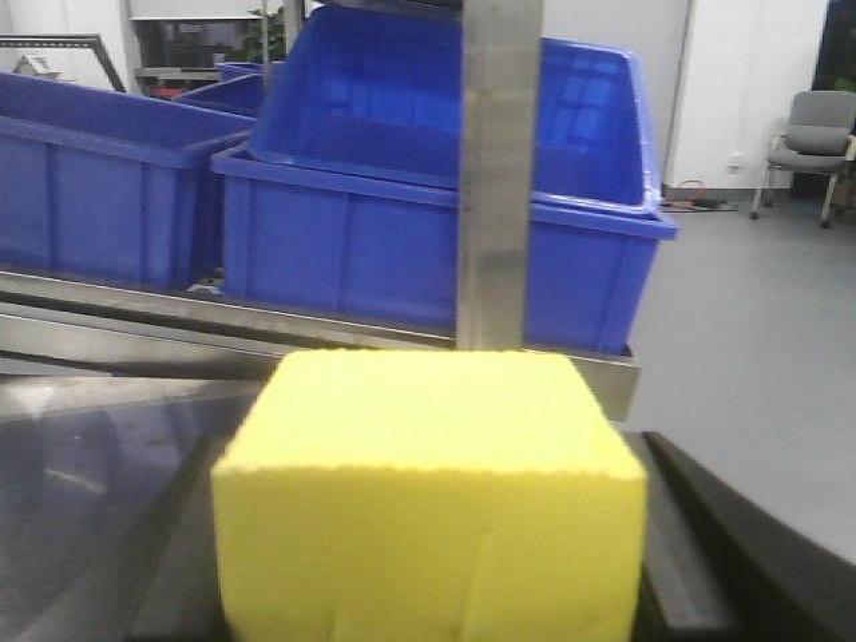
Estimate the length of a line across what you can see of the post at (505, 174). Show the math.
True size ~ 6.1 cm
Endpoints: (460, 174), (531, 175)
Apparent size = sqrt((531 - 460)**2 + (175 - 174)**2) = 71 px
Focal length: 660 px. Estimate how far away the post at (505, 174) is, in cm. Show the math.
Depth = focal length * true size / apparent size = 660 * 6.1 / 71 = 56.7 cm
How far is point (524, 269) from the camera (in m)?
0.601
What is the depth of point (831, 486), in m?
1.793
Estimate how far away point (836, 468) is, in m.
1.871
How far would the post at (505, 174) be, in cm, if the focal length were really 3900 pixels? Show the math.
Depth = focal length * true size / apparent size = 3900 * 6.1 / 71 = 335.1 cm
